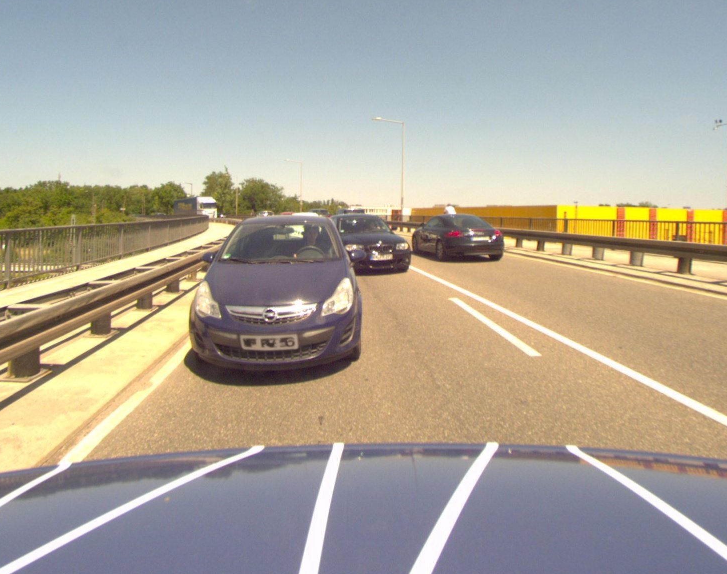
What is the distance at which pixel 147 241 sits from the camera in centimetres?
1402

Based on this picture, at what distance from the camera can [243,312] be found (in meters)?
3.99

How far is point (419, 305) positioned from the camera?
7916 millimetres

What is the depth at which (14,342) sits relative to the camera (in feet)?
10.5

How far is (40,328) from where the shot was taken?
364 centimetres

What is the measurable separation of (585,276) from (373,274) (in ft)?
16.1

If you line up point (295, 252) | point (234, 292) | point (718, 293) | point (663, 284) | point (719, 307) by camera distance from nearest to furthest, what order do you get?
point (234, 292) < point (295, 252) < point (719, 307) < point (718, 293) < point (663, 284)

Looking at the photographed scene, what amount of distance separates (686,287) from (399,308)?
5566 millimetres

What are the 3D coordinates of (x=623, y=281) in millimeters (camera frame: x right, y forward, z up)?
(5485, 10036, 171)

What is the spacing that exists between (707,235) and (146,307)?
1324 cm

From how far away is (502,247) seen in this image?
11831 mm

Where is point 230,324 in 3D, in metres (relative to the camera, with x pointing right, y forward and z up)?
(-1.13, 3.88, -0.31)

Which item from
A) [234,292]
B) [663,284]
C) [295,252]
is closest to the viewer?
[234,292]

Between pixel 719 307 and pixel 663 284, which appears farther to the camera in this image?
pixel 663 284

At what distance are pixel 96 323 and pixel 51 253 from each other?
5.32 meters

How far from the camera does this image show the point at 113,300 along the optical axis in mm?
4701

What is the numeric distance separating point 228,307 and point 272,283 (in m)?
0.59

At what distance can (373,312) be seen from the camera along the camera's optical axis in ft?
24.5

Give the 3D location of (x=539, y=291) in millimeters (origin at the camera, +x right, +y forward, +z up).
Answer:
(3367, 9070, -51)

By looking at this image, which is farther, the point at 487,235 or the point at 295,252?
the point at 487,235

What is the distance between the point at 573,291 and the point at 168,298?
7.41m

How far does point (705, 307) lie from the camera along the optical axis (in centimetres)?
767

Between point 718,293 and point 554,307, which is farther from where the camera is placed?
point 718,293
